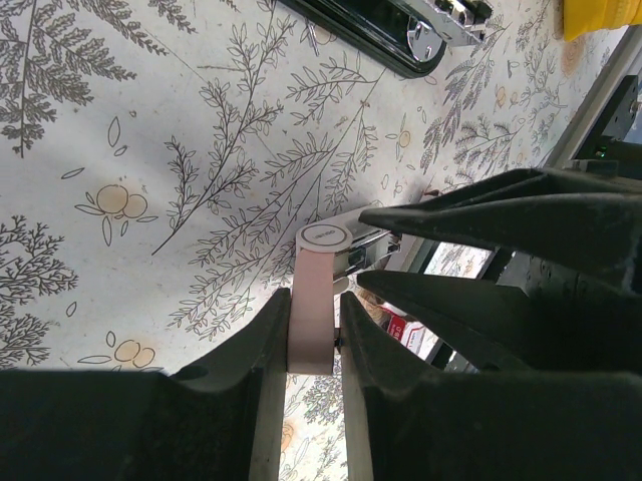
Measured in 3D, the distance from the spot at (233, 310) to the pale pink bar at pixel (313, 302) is 55 millimeters.
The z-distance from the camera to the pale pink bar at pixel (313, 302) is 140 millimeters.
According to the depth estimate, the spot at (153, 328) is 156 millimeters from the camera.
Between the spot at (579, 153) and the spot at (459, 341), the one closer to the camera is the spot at (459, 341).
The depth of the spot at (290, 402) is 227 millimeters.
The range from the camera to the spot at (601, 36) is 335 millimeters.
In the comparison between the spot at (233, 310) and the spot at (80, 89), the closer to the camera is the spot at (80, 89).
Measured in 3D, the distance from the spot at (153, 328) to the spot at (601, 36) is 417 millimeters.
